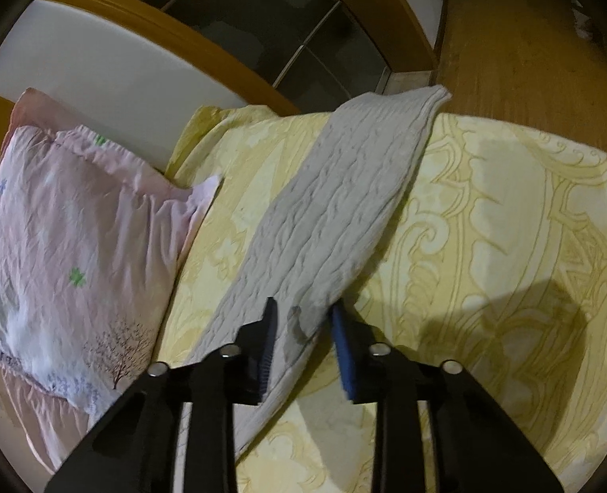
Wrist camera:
Please determine whether the spot at (x=301, y=73) is closer to the camera than the spot at (x=146, y=135).
nope

How much distance separates the camera from the spot at (x=395, y=158) in cm? Number only.
12.0

Report the depth difference of the spot at (x=119, y=115) with respect to the spot at (x=275, y=229). I need it in cm. Number only.
9.8

Quick check: how far is the spot at (x=275, y=229) from the spot at (x=146, y=135) in cm? Number only.
32.2

Tell me the distance from the camera to the spot at (x=174, y=197). I need it in cm. Number only.
28.0

Distance of the spot at (x=473, y=316) from the lens in cm? Number only.
8.2

